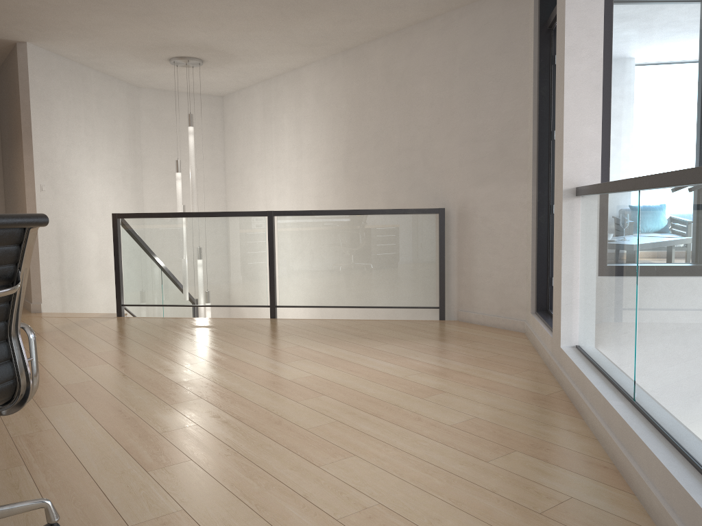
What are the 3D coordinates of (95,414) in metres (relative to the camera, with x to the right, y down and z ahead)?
(-1.27, 0.75, 3.02)

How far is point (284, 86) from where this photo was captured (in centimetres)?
753

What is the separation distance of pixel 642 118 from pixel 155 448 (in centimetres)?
307

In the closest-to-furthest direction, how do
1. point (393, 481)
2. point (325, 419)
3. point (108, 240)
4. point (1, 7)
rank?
point (393, 481) < point (325, 419) < point (1, 7) < point (108, 240)

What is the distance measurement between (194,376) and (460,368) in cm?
163

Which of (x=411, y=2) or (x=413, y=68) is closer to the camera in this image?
(x=411, y=2)

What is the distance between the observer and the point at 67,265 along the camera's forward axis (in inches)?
261

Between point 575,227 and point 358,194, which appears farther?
point 358,194

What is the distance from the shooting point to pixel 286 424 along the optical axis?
9.29ft

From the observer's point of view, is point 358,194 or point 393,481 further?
point 358,194

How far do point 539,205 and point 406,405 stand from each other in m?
2.09

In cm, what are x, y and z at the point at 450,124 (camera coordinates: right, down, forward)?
(87, -122, 535)

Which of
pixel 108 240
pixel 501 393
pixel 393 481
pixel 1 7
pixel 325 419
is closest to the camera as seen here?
pixel 393 481

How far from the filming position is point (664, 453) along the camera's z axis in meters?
1.94

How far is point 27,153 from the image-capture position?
20.0 feet

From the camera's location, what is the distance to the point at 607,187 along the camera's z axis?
2.73 m

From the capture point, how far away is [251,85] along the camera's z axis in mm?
8203

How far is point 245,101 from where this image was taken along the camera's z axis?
839 cm

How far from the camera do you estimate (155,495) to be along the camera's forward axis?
2135 millimetres

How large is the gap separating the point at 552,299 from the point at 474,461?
7.80ft

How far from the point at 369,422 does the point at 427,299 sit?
2.73 m

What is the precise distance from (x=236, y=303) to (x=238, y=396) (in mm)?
2533

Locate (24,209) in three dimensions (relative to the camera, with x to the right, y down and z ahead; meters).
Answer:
(-3.36, -0.55, 6.25)
